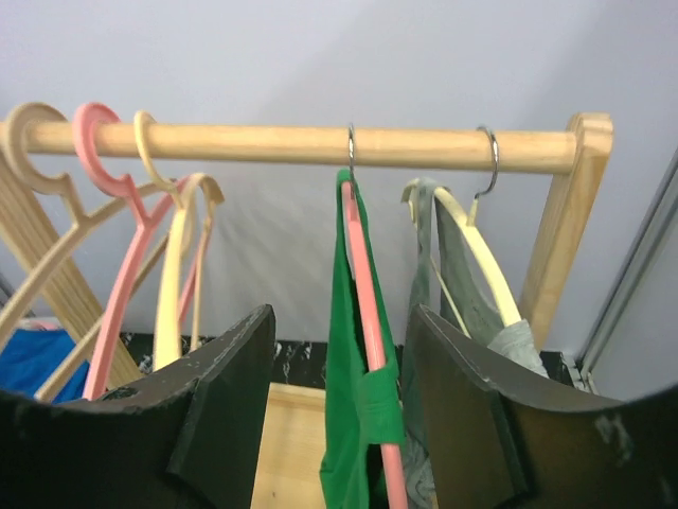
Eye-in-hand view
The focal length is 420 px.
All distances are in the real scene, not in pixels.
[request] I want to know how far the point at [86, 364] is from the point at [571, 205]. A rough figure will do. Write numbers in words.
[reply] seventy-eight centimetres
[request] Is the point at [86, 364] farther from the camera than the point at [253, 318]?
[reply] yes
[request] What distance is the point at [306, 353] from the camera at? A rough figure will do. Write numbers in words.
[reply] eighty-six centimetres
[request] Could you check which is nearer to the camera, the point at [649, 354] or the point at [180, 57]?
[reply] the point at [180, 57]
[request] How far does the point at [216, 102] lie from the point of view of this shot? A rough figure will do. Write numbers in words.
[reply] fifty-seven centimetres
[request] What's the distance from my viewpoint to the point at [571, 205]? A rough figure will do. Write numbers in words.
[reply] twenty-eight centimetres
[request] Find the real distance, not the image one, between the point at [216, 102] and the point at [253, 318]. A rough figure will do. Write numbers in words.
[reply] fifty-two centimetres
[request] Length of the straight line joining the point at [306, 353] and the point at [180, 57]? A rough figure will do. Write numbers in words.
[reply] fifty-eight centimetres
